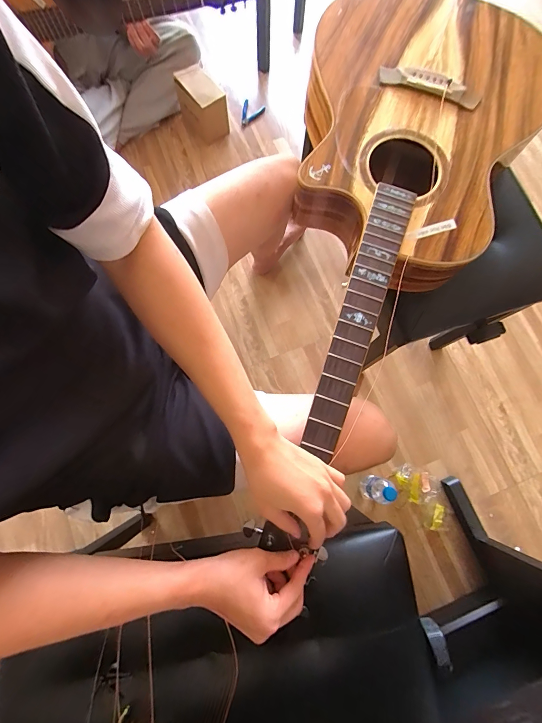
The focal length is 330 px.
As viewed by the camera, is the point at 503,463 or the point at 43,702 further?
the point at 503,463

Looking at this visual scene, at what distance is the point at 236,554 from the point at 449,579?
801mm

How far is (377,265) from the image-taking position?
0.461 m

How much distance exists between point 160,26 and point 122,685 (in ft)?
5.112

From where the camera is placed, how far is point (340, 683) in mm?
416

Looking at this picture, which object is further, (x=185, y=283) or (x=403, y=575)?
(x=403, y=575)

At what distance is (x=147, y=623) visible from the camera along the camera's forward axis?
0.421 metres

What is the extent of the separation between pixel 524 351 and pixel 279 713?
41.85 inches

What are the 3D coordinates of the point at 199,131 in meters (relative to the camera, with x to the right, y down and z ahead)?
(-0.244, -0.786, 1.129)

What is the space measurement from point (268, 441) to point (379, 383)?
73.4cm

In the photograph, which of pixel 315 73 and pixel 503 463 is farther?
pixel 503 463

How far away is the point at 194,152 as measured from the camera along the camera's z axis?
1.159 meters

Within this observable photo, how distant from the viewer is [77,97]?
9.37 inches

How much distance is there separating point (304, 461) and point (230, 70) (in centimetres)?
157.8

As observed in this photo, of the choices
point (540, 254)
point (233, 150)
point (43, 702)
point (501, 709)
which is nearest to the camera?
point (501, 709)

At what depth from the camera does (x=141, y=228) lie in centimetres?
29.6

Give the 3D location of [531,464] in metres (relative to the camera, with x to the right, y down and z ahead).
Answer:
(0.742, 0.293, 0.941)

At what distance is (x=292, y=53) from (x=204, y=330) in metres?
1.502

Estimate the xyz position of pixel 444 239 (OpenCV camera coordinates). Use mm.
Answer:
(251, -176, 476)

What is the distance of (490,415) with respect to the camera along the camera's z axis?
0.981m

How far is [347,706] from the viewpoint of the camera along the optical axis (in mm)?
405

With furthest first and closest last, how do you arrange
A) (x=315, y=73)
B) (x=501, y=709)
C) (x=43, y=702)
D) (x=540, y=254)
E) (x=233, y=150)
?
(x=233, y=150), (x=540, y=254), (x=315, y=73), (x=43, y=702), (x=501, y=709)

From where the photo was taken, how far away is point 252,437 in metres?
0.345
